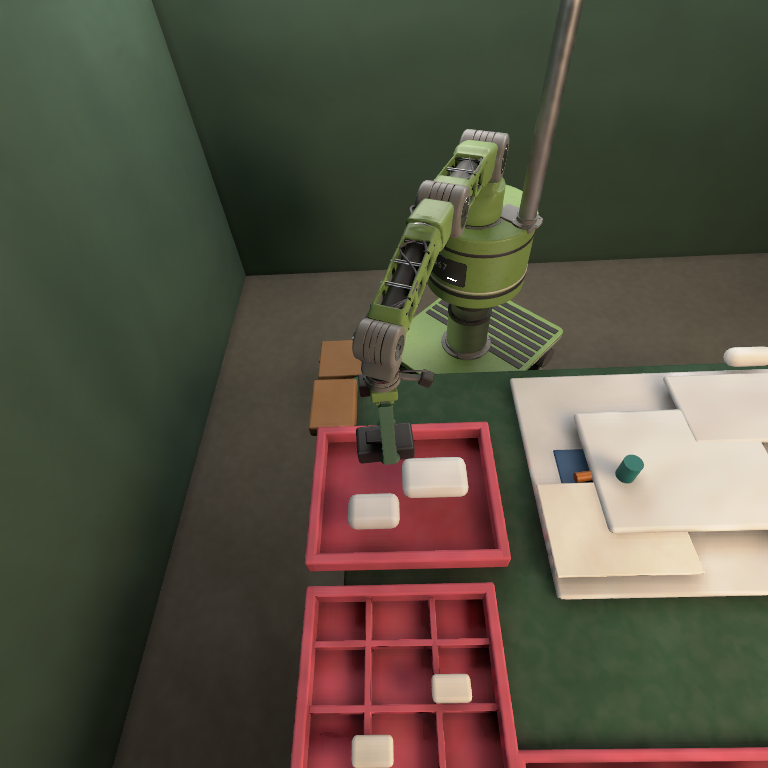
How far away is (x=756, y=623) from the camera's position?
1.081 meters

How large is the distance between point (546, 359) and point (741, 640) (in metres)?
1.147

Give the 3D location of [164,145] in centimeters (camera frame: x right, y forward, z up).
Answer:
(-94.7, 206.0, 103.0)

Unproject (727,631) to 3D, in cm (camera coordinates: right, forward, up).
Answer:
(77.3, 107.4, -55.7)

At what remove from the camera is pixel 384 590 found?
1.108 meters

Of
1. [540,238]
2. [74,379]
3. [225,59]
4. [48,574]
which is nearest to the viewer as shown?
[48,574]

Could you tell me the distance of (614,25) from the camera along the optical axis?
2.072 m

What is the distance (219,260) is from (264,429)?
1015 mm

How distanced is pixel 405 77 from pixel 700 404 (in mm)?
1893

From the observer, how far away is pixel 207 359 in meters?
2.438

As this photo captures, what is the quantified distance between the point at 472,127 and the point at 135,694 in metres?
2.814

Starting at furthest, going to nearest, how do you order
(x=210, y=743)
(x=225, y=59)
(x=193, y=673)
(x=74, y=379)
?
1. (x=225, y=59)
2. (x=193, y=673)
3. (x=210, y=743)
4. (x=74, y=379)

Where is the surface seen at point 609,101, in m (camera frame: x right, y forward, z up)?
(1.091, 2.309, 1.367)

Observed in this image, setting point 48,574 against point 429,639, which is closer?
point 429,639

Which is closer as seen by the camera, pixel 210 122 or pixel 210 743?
pixel 210 743

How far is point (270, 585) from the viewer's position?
188.3 cm

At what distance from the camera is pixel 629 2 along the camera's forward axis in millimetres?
2010

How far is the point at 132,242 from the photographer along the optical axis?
178.1 centimetres

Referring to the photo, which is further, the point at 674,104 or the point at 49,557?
the point at 674,104

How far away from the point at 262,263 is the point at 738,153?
272.7cm

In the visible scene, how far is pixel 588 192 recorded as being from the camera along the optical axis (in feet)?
8.780

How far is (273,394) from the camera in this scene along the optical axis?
2.485 metres

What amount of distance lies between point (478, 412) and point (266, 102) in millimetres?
1873
